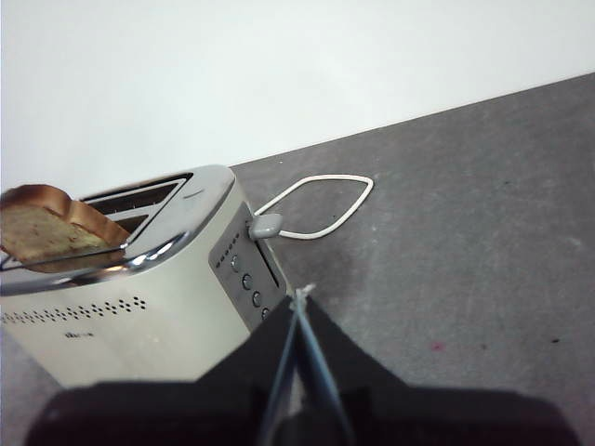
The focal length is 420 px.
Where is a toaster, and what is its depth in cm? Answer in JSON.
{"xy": [158, 306], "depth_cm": 30.6}
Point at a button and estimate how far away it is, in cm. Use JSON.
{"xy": [246, 281], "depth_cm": 35.5}
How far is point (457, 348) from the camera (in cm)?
35.2
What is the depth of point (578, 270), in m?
0.372
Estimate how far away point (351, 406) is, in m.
0.067
